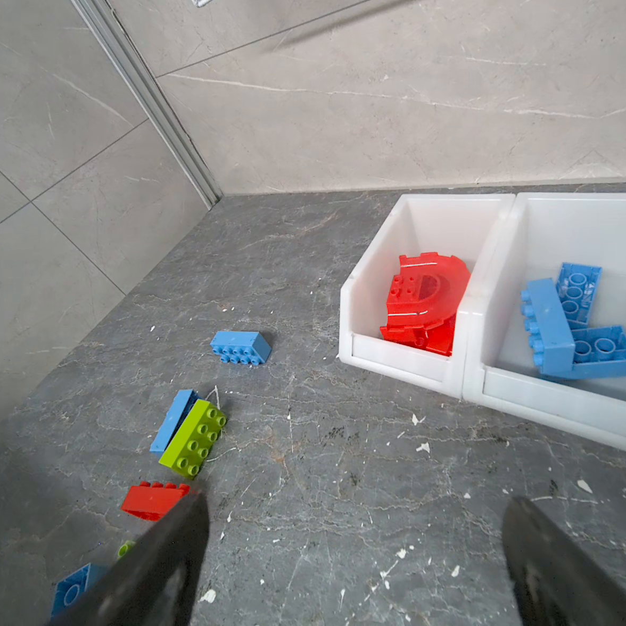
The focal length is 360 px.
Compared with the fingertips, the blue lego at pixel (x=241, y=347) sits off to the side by 12.6 cm left.
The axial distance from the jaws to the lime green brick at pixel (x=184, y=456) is 18.3 cm.
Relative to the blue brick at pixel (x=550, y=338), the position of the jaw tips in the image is lower.
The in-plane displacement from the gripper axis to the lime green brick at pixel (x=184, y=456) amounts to 16.0 cm left and 18.4 cm down.
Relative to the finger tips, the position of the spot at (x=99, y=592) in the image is lower.
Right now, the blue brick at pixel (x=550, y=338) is 20.9 cm from the gripper tips.
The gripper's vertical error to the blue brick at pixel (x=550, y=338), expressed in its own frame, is 4.4 cm down.
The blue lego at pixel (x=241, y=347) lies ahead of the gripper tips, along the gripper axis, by 28.0 cm.
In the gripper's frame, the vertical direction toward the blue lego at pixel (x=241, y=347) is down.
